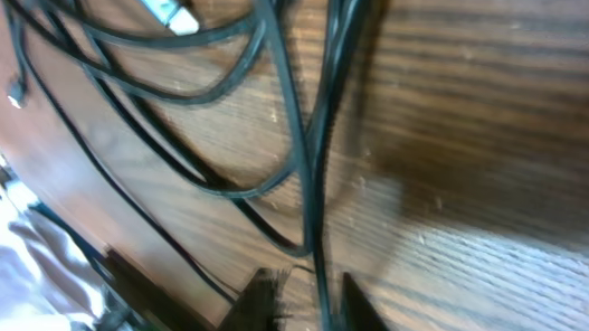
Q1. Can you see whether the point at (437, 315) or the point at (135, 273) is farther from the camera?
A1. the point at (135, 273)

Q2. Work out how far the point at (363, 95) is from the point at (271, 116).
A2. about 3.7 cm

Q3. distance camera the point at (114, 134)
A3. about 22.1 cm

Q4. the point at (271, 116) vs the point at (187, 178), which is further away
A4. the point at (187, 178)

